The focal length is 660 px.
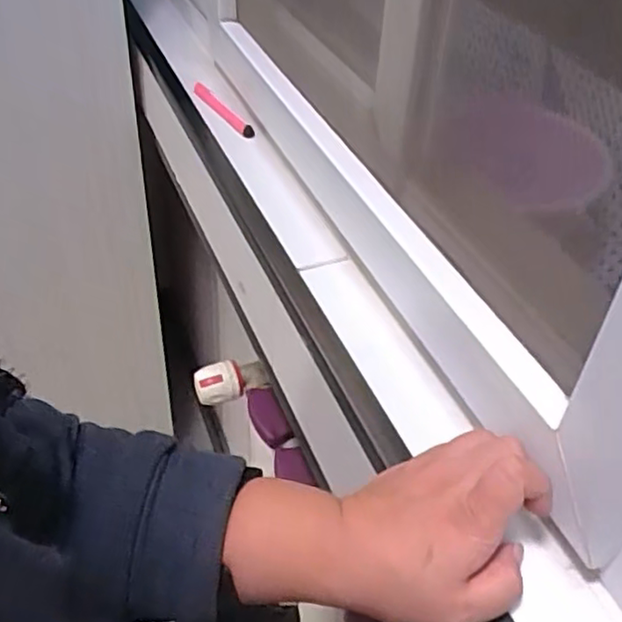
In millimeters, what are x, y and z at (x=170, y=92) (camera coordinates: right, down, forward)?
(-158, -247, 748)

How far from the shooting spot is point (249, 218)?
574mm

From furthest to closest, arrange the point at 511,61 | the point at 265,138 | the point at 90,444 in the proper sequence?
the point at 511,61, the point at 265,138, the point at 90,444

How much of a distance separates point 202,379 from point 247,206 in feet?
0.72

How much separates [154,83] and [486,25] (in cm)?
39.8

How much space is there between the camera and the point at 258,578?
329 mm

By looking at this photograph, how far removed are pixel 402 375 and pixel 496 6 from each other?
49.0 cm

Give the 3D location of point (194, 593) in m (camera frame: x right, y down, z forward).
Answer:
(-0.058, 0.140, 0.329)

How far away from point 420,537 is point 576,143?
0.73 m

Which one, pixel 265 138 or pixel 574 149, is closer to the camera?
pixel 265 138

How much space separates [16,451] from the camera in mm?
292

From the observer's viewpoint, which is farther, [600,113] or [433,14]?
[600,113]

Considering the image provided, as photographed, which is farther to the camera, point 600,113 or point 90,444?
point 600,113

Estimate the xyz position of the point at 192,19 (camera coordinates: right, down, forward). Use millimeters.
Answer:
(-154, -380, 864)

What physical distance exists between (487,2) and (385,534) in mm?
631

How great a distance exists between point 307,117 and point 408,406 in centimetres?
25.2

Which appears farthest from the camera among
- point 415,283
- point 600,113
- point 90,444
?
point 600,113

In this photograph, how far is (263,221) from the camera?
1.832 ft

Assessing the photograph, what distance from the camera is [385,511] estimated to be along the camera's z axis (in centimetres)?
32.9

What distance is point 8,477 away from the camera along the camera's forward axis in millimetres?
281

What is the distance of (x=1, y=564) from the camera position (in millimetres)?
242

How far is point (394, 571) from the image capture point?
1.033 ft

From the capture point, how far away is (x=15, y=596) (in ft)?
0.78
